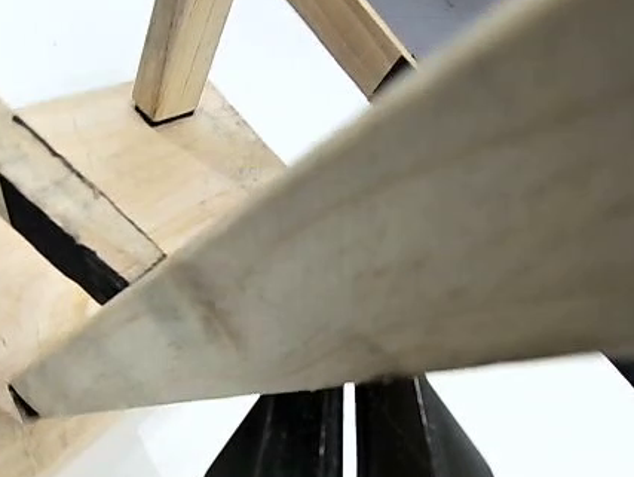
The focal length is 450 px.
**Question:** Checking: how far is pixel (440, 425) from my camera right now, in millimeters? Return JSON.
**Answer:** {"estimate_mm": 63}

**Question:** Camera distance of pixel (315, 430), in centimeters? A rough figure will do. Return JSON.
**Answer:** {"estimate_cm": 6}

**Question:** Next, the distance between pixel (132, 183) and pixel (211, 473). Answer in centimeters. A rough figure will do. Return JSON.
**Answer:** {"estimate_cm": 24}

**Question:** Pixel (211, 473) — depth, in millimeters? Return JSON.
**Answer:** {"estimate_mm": 62}

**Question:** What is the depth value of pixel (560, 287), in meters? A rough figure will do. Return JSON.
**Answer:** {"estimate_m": 0.06}

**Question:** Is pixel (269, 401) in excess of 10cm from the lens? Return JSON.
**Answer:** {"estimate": false}

